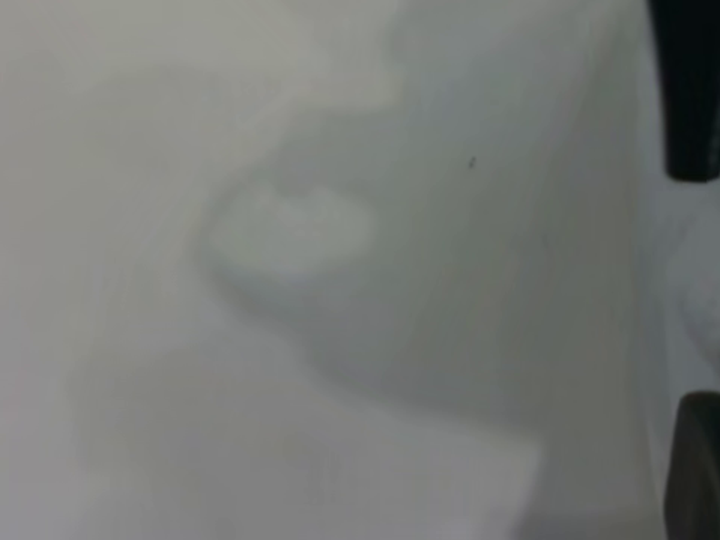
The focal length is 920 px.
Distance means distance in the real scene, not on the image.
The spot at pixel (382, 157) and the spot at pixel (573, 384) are 0.09 m apart.
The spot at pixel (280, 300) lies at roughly 0.26 m from the camera.
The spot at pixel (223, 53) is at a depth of 0.30 m.
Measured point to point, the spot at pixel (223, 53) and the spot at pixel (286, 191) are 0.06 m apart.
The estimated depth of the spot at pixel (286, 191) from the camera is 0.28 m.
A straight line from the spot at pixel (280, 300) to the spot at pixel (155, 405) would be 0.04 m long.
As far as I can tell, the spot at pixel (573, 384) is 0.24 m from the camera.
